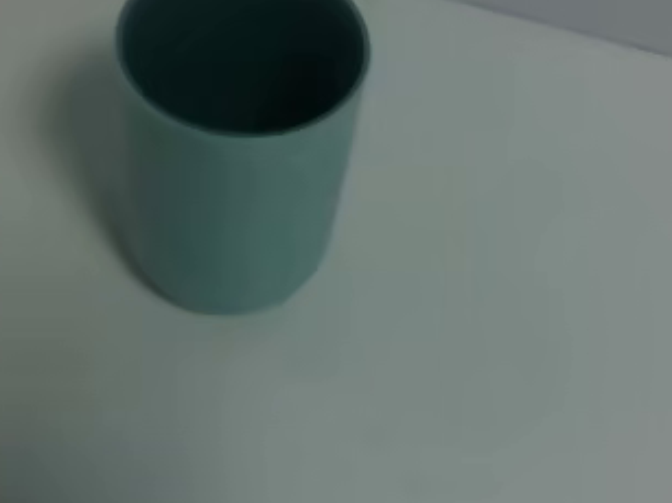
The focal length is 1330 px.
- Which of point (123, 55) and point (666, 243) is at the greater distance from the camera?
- Point (666, 243)
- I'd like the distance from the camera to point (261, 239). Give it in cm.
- Approx. 37.7 cm
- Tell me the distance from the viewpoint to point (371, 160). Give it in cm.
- Approx. 47.8 cm
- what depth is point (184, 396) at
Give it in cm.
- Approx. 40.5 cm
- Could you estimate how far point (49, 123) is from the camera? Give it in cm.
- Approx. 46.7 cm
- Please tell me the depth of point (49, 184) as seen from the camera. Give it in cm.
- Approx. 44.9 cm
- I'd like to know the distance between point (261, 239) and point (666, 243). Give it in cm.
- Approx. 16.9 cm
